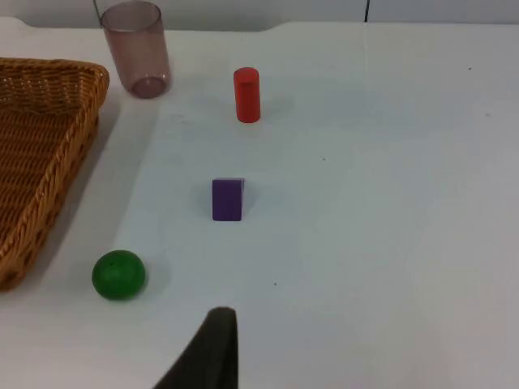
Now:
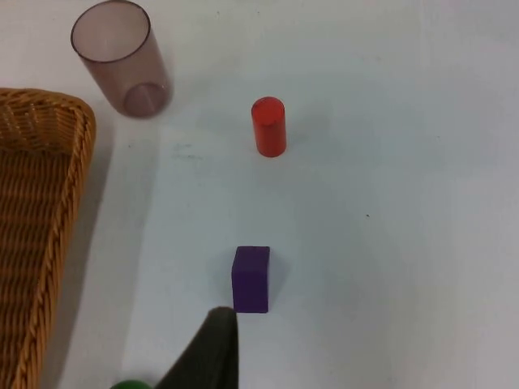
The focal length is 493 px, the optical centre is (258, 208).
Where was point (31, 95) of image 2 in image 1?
[61, 63]
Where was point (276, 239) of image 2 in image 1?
[249, 174]
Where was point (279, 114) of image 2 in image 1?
[255, 77]
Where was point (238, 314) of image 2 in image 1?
[216, 222]
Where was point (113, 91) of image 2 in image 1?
[126, 66]
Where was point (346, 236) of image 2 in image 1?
[307, 172]
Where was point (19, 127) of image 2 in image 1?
[50, 93]
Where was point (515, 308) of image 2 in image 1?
[442, 217]
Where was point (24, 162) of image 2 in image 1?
[46, 122]
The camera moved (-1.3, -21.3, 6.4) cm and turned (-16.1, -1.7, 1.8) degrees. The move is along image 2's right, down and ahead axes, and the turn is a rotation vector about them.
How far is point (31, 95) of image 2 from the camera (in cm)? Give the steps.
Match in image 1: (61, 63)
Lens distortion: small
Without the rotation = (61, 63) rotated by (16.1, 1.7, -1.8) degrees = (45, -96)
Parallax in y = -96 - 95 = -191 px
Pixels from centre = -96 - 208 = -304 px
Depth = (focal length * move down - pixels from centre * move ahead) / parallax = (493 * (-21.3) - (-304) * 6.4) / (-191) = (-10500.9 - (-1945.6)) / (-191) = -8555.3 / (-191) = 44.8 cm
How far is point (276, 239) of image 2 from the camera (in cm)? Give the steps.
Match in image 1: (249, 174)
Lens distortion: small
Without the rotation = (249, 174) rotated by (16.1, 1.7, -1.8) degrees = (260, 28)
Parallax in y = 28 - 239 = -211 px
Pixels from centre = 28 - 208 = -180 px
Depth = (focal length * move down - pixels from centre * move ahead) / parallax = (493 * (-21.3) - (-180) * 6.4) / (-211) = (-10500.9 - (-1152)) / (-211) = -9348.9 / (-211) = 44.3 cm
